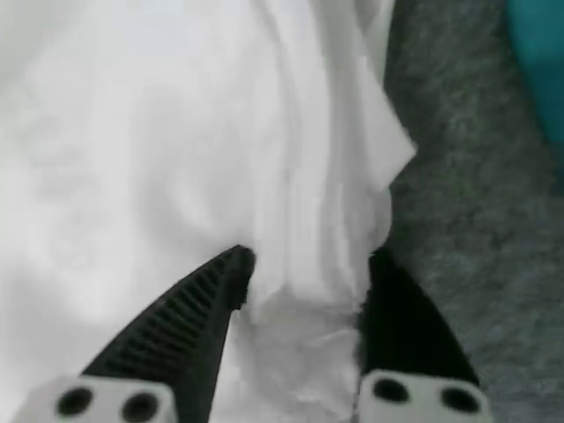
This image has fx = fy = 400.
the white shirt @ (132,133) depth from viewpoint (centimeters) = 10.3
the spot at (137,367) depth from viewpoint (centimeters) = 8.3
the spot at (265,288) depth from viewpoint (centimeters) = 11.4
the spot at (371,91) depth from viewpoint (centimeters) = 9.1
the spot at (425,269) depth from viewpoint (centimeters) = 11.6
the spot at (490,165) depth from viewpoint (centimeters) = 10.0
the spot at (515,343) distance to camera (centimeters) = 12.8
